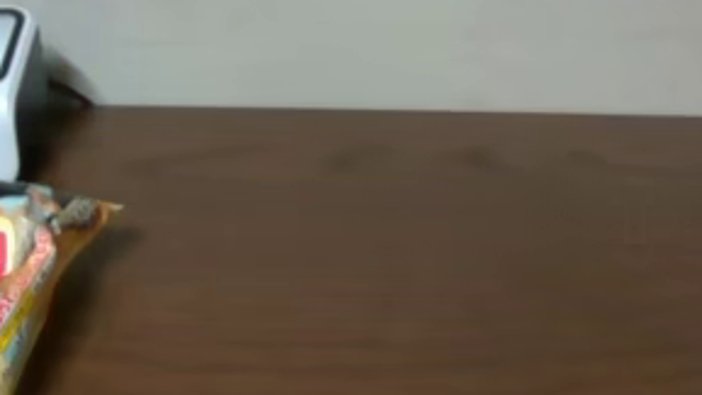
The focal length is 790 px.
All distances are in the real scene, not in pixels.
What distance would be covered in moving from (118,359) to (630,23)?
44.8 cm

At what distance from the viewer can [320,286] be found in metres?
0.420

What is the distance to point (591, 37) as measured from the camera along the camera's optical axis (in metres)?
0.610

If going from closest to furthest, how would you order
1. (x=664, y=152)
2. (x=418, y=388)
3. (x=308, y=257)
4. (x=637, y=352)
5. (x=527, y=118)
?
(x=418, y=388) → (x=637, y=352) → (x=308, y=257) → (x=664, y=152) → (x=527, y=118)

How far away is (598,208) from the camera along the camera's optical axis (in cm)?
50.4

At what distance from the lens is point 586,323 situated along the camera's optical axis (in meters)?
0.401

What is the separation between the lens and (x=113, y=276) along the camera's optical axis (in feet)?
1.375

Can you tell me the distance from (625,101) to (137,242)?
1.296ft

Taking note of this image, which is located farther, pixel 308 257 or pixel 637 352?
pixel 308 257

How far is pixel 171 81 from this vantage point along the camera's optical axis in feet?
2.026

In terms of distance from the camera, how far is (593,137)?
1.952 feet

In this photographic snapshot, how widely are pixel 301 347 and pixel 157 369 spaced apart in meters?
0.069

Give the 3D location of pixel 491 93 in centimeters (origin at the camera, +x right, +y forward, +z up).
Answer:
(10.7, 62.8, 8.0)

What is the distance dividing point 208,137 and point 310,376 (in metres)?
0.263

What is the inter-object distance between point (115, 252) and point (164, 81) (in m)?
0.215

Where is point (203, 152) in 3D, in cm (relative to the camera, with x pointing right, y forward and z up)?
(-10.5, 55.3, 3.2)

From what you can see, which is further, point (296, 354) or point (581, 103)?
point (581, 103)

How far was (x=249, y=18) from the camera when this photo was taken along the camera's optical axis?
595mm

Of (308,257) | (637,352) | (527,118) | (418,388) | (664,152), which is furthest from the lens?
(527,118)

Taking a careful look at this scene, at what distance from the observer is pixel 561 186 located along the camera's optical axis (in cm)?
52.5

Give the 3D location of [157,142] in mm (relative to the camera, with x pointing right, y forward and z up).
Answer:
(-141, 567, 40)

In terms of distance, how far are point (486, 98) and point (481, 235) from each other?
0.625ft

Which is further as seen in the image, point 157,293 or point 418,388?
point 157,293
